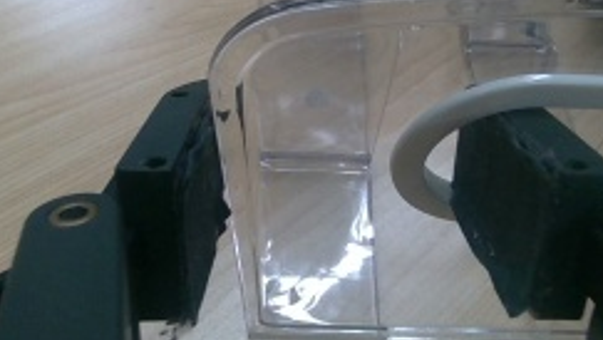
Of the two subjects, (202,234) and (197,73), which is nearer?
(202,234)

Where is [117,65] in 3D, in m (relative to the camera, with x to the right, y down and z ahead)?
(-0.092, -0.053, 0.269)

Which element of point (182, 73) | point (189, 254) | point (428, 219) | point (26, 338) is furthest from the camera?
point (182, 73)

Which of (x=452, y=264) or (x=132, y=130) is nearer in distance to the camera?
(x=452, y=264)

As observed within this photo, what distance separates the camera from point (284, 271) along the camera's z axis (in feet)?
0.679

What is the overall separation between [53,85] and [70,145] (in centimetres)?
4.1

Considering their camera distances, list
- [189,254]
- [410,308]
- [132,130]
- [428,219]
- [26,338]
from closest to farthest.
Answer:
[26,338] → [189,254] → [410,308] → [428,219] → [132,130]

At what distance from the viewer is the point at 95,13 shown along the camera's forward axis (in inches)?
11.46

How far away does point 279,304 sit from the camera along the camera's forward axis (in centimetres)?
20.0

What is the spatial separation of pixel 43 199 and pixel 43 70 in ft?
0.256

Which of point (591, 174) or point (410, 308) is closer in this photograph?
point (591, 174)

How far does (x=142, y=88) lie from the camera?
260mm

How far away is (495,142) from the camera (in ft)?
0.301

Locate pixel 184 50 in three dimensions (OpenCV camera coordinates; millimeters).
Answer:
(-60, -62, 275)

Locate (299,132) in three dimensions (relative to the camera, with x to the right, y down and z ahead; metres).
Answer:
(-0.001, -0.017, 0.245)

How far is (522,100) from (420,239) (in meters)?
0.130

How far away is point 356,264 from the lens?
209mm

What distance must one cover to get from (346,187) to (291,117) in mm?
45

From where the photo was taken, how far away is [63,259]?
6.8 centimetres

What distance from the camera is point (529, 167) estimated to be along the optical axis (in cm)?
8.2

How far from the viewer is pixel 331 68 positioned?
267mm

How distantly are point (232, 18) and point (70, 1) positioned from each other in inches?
3.67

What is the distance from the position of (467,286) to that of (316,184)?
2.82 inches
